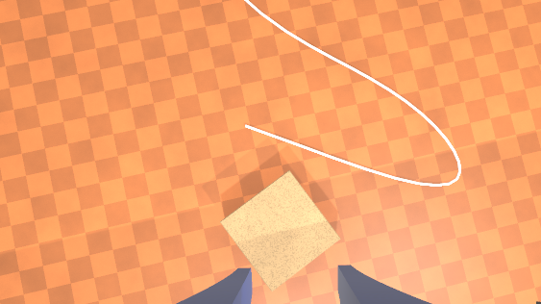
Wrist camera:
What is the vertical displacement of the spot at (35, 78) from the gripper axis in the gripper frame?
0.091 m up
Could you work out how far sideways the hand must move to line up with the box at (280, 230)?
0.012 m to the left
Need to know: does aligning with the spot at (35, 78) require a leftward move of the jaws?
yes
How far must you still advance to be level with the box?
about 0.224 m
how far the spot at (12, 228) from gripper fingers
about 0.401 m
Hey, is the spot at (289, 214) within 0.18 m of your fingertips right now?
no
